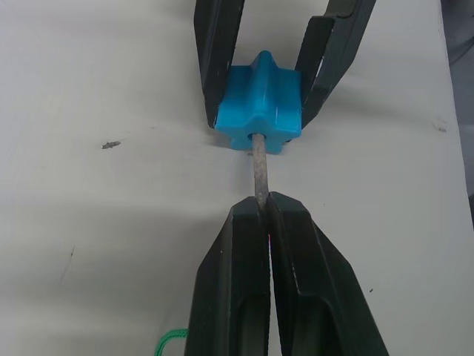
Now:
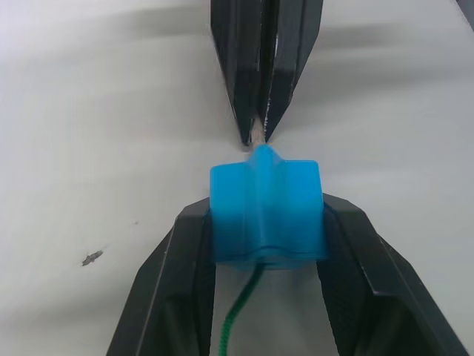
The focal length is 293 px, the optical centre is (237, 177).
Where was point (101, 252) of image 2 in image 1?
[119, 142]
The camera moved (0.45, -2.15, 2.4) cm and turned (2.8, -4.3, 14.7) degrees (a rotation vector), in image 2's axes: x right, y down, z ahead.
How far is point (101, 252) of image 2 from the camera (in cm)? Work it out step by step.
Match in image 1: (119, 142)
Lens distortion: small
Corrected for the turn = (119, 142) rotated by (-2.8, 4.3, -14.7) degrees = (141, 184)
Parallax in y = 184 - 252 = -68 px
Pixels from centre = 184 - 177 = 7 px
Depth = (focal length · move down - pixels from centre · move ahead) / parallax = (293 · (-2.15) - 7 · 2.4) / (-68) = (-629.95 - 16.8) / (-68) = -646.75 / (-68) = 9.5 cm
